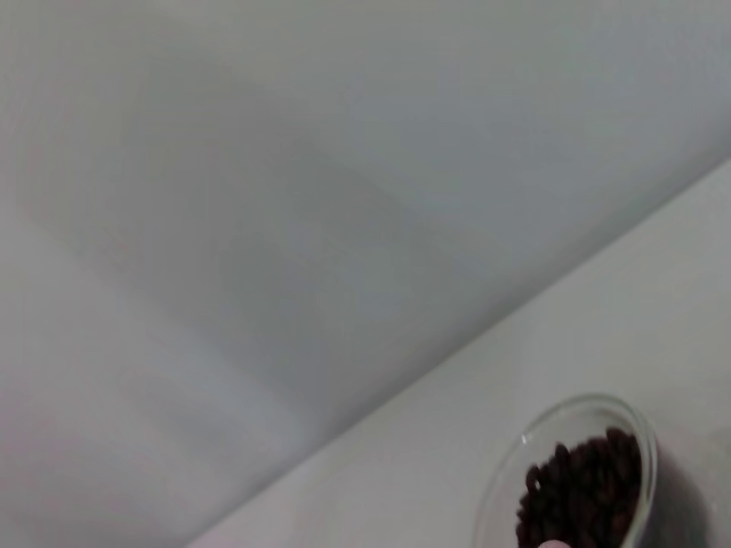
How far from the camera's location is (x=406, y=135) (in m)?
0.487

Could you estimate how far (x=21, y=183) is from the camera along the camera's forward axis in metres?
0.572

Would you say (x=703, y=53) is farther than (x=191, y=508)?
No

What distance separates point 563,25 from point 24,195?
44.3cm

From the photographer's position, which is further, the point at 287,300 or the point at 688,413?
the point at 287,300

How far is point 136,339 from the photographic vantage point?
673 mm

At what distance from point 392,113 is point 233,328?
0.271 meters

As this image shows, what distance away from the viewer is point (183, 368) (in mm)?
690

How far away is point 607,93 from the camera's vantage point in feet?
1.457

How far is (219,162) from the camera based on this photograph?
52.9cm

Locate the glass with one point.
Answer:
[576,480]

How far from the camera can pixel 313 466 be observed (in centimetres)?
71.3

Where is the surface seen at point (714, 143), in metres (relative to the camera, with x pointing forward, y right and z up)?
(0.450, 0.220, 0.085)

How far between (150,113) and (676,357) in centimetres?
38.9

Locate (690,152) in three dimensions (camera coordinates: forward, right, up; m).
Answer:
(0.457, 0.208, 0.081)

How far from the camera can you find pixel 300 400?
692 mm

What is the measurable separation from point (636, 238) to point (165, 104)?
0.341 meters

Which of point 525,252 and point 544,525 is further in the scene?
point 525,252
